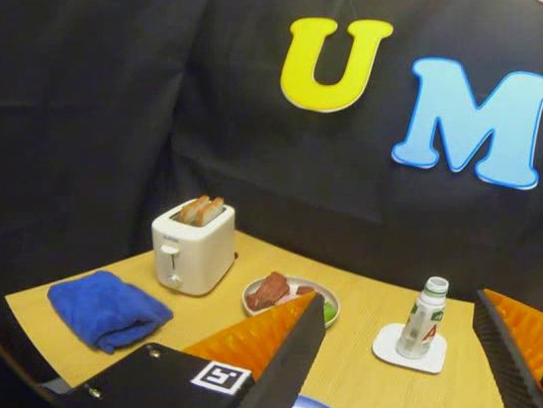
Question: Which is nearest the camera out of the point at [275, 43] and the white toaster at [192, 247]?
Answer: The white toaster at [192, 247] is closer.

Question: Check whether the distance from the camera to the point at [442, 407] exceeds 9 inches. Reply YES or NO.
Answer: YES

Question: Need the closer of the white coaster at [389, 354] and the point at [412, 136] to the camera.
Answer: The white coaster at [389, 354] is in front.

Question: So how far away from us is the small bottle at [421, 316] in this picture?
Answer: It's about 18.3 inches away.

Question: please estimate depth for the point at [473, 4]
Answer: 18.9 inches or so.

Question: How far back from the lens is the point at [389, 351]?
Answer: That's 20.2 inches.

